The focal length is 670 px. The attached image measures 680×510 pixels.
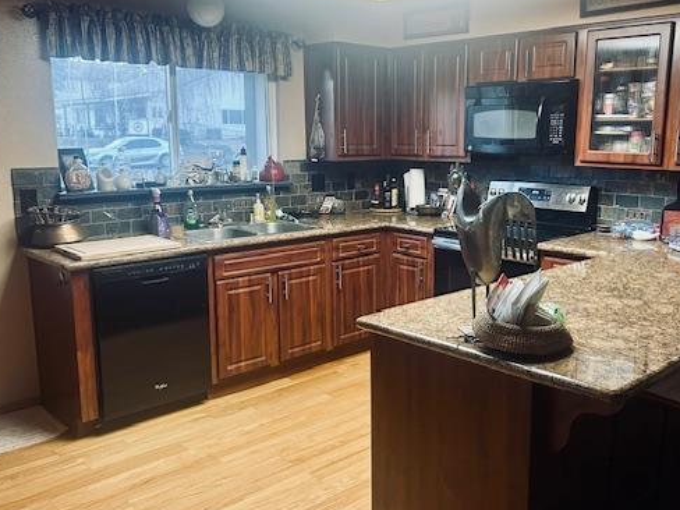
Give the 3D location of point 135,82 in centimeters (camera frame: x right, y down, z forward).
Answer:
(-118, -100, 396)

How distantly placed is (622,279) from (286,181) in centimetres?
255

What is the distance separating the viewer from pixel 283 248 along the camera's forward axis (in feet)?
12.8

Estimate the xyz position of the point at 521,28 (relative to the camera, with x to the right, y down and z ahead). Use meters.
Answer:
(1.09, -1.36, 3.95)

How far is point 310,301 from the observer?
161 inches

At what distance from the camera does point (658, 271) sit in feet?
8.98

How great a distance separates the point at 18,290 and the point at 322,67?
2.34 metres

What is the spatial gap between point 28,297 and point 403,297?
7.17ft

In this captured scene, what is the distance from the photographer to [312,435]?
3.28 metres

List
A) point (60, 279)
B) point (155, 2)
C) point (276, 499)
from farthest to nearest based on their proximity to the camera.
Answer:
1. point (155, 2)
2. point (60, 279)
3. point (276, 499)

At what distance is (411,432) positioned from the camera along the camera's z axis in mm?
2068

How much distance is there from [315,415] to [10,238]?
182cm

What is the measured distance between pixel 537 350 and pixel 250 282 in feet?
7.62

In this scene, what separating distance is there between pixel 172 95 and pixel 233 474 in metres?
2.30

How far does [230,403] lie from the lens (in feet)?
12.2

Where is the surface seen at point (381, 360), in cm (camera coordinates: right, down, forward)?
(13, 34, 213)

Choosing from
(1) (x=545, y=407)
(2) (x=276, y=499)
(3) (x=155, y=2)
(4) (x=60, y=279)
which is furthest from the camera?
(3) (x=155, y=2)

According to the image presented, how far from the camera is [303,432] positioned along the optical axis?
3312 mm

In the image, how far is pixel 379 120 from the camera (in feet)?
15.7

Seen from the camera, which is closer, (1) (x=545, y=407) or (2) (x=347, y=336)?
(1) (x=545, y=407)

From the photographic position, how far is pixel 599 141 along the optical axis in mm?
3598

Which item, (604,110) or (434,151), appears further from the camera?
(434,151)
